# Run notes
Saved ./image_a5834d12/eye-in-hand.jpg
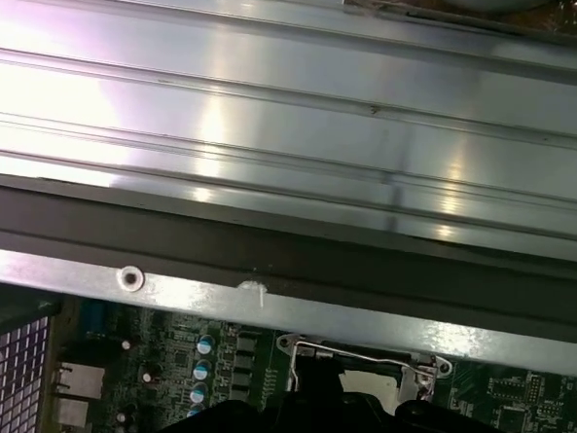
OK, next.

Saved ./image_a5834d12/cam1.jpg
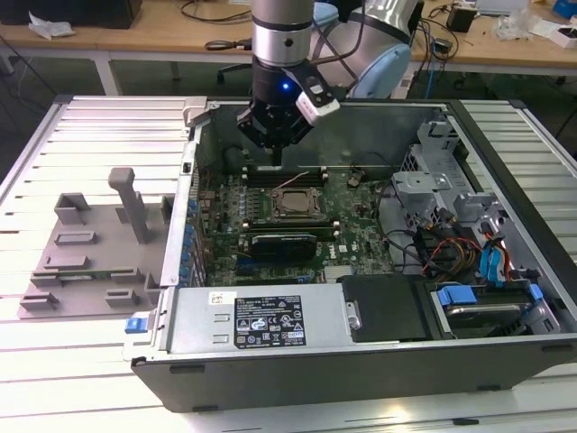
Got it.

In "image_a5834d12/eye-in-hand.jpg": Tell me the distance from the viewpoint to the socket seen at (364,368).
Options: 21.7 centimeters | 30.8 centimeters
21.7 centimeters
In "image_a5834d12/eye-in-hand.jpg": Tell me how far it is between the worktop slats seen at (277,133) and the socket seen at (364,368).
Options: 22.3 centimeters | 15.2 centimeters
15.2 centimeters
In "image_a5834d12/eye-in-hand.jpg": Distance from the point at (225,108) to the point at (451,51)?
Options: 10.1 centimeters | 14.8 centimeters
14.8 centimeters
